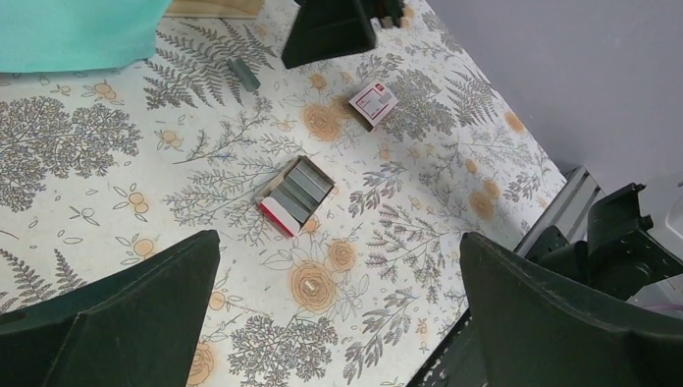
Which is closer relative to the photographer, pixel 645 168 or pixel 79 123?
pixel 79 123

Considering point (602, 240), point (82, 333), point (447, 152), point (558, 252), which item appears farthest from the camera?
point (447, 152)

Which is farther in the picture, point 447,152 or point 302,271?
point 447,152

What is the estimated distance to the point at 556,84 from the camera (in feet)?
2.233

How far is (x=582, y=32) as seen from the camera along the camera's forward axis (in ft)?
2.063

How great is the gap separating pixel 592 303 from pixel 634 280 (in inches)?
14.37

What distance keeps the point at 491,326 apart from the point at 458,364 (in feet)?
0.943

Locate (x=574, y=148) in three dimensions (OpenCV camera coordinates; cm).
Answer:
(39.5, -7.6, 70.5)

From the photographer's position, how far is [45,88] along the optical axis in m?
0.299

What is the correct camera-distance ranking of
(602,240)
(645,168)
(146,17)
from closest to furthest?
1. (146,17)
2. (602,240)
3. (645,168)

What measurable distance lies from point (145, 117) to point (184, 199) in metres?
0.075

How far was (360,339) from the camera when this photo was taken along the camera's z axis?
33.8 centimetres

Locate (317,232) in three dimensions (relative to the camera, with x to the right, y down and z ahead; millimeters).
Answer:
(-21, 33, 364)

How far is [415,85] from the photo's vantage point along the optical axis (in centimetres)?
55.3

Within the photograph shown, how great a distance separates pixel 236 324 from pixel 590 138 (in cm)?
64.7

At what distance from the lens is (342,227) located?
380mm

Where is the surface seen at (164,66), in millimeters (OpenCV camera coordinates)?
(-152, -109, 361)

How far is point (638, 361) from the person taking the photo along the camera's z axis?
6.0 centimetres

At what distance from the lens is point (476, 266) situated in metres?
0.131

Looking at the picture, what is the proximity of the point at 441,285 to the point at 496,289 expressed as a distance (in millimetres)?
307

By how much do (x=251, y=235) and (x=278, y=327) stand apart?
0.073 meters

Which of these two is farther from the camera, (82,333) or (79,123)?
(79,123)

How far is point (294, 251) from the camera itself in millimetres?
343
